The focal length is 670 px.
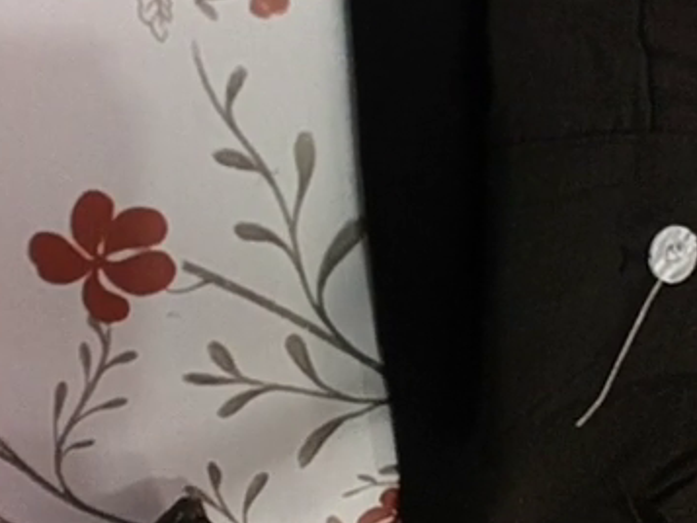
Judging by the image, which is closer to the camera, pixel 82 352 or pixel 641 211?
pixel 82 352

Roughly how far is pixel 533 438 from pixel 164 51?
3.57 inches

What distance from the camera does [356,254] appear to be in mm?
107

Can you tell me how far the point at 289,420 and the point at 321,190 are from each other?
3.9 centimetres

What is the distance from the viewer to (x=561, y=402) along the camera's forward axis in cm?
11.7

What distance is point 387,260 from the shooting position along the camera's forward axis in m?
0.107

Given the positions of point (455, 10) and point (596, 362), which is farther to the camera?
point (596, 362)

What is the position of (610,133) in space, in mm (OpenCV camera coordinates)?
(44, -21, 104)

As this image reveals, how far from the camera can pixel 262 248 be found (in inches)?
3.91

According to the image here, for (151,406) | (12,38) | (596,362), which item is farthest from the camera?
(596,362)

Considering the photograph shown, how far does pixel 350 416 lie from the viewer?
0.380 ft

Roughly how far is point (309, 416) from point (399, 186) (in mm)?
42

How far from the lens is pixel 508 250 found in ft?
0.311

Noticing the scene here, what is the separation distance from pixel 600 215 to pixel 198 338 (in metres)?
0.068

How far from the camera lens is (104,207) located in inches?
3.42

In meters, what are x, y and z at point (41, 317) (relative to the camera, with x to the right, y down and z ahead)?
(-0.043, 0.008, 0.087)

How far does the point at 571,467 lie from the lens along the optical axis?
0.416 ft

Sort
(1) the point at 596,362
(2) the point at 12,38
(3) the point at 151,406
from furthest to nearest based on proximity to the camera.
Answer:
(1) the point at 596,362 > (3) the point at 151,406 > (2) the point at 12,38

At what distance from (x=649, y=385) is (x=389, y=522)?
2.41 inches

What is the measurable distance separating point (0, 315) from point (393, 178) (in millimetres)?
62

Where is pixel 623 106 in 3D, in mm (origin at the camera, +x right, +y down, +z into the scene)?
(47, -26, 105)

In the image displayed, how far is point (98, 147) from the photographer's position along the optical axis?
0.276ft
